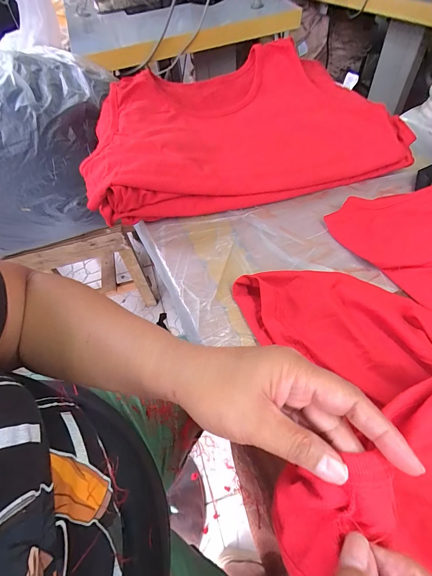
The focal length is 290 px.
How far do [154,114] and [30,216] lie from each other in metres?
0.342

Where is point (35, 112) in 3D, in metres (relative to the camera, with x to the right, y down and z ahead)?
(-0.321, -0.312, 0.515)

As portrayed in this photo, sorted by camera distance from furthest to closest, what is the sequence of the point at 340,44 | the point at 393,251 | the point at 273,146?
1. the point at 340,44
2. the point at 273,146
3. the point at 393,251

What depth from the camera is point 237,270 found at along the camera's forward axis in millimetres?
390

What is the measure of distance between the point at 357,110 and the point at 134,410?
1.955 ft

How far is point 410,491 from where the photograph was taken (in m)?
0.197

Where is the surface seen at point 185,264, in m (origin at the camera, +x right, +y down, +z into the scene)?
(-0.042, -0.032, 0.399)

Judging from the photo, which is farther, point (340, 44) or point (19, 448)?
point (340, 44)

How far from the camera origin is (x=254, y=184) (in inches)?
17.68

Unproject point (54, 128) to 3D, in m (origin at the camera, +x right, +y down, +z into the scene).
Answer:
(-0.300, -0.297, 0.538)

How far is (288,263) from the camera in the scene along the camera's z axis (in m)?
0.387

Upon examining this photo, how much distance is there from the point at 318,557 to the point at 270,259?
30.3 centimetres

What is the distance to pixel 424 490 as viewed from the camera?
19.6 cm

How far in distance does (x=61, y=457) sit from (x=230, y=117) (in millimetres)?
598

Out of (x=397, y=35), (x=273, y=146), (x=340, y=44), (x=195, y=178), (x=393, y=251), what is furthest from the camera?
(x=340, y=44)

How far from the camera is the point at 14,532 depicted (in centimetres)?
14.8

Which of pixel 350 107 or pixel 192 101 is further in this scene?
pixel 192 101

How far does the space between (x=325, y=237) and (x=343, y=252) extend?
0.035 m

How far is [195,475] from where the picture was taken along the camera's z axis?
822 mm

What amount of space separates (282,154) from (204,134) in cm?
14.4

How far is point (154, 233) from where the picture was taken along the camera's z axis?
43.6 cm

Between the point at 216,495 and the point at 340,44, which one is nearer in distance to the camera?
the point at 216,495

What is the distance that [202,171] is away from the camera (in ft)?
1.445
